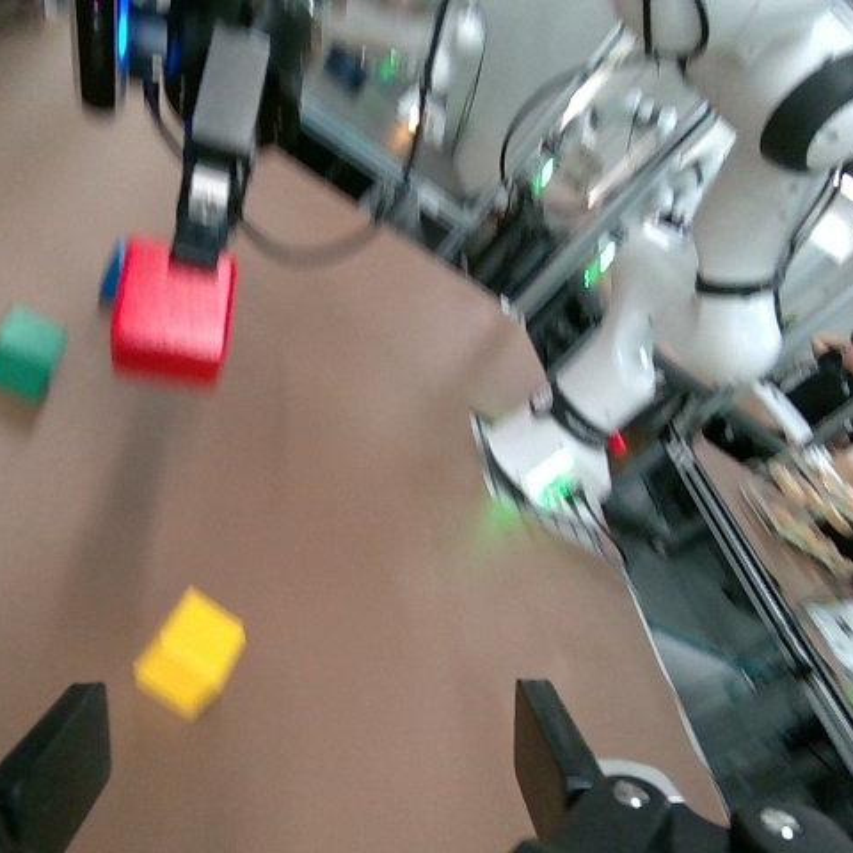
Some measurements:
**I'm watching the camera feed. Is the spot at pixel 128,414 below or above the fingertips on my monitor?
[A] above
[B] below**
A

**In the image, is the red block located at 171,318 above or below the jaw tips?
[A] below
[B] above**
B

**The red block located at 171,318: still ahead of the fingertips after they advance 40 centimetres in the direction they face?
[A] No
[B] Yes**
A

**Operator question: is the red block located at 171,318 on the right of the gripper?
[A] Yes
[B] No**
B

